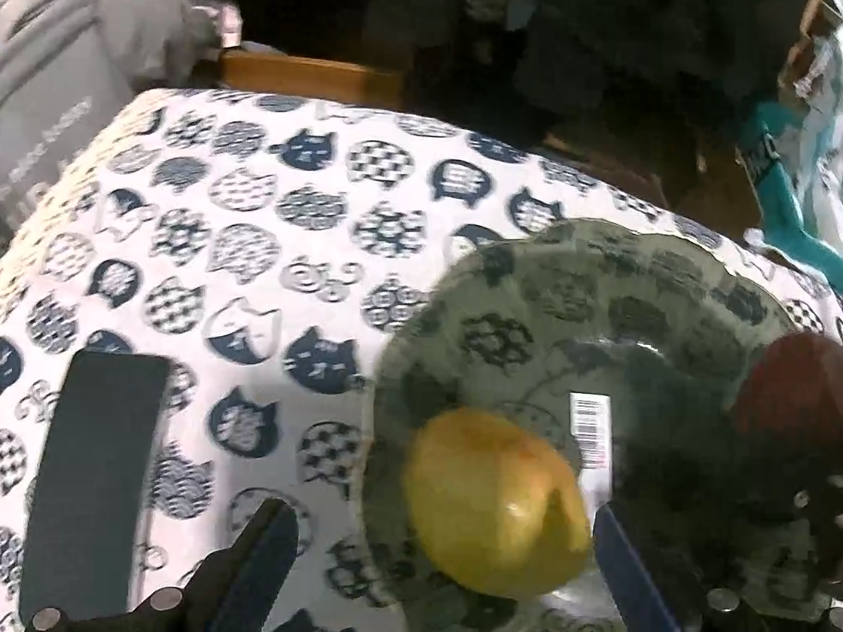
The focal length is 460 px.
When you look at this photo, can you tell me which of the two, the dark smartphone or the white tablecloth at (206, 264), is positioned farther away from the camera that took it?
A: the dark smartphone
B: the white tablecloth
B
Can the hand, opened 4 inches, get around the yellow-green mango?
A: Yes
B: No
A
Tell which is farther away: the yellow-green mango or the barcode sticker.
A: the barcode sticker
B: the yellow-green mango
A
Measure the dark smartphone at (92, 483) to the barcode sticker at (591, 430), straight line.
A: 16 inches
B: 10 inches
B
